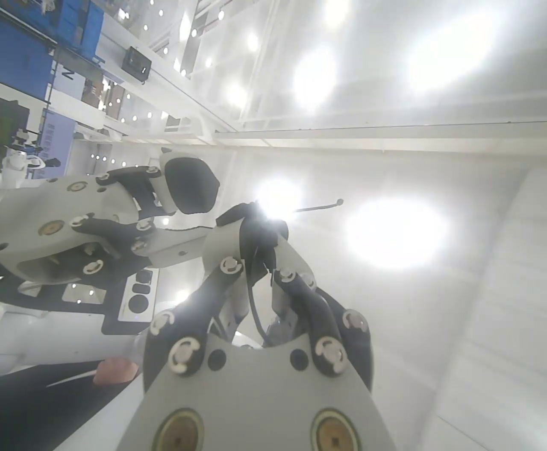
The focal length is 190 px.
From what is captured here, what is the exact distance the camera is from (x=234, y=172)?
5.415 meters

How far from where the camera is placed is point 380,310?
10.290 ft

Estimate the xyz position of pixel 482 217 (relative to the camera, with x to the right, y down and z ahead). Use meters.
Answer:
(3.047, -0.088, 2.649)

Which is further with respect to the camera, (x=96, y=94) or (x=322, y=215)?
(x=96, y=94)

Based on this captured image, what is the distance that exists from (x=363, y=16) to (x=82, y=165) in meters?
7.364

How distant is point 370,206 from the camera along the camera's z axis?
3.430 m

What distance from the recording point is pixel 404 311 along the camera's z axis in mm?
2987

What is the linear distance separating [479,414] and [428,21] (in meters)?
5.808

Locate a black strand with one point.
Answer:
(252, 299)

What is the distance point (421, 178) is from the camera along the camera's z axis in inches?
122.27

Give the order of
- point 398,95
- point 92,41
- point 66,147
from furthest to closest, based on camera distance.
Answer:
point 66,147, point 92,41, point 398,95

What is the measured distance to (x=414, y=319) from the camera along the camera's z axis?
2.926m

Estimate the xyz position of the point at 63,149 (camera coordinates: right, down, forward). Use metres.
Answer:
(-4.576, -1.698, 4.356)

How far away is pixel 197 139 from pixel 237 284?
20.727 feet

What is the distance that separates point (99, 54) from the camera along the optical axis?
4029 millimetres

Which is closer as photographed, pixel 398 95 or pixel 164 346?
pixel 164 346

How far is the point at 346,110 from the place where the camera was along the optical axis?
3.725 metres

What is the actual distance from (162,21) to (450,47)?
20.429 ft
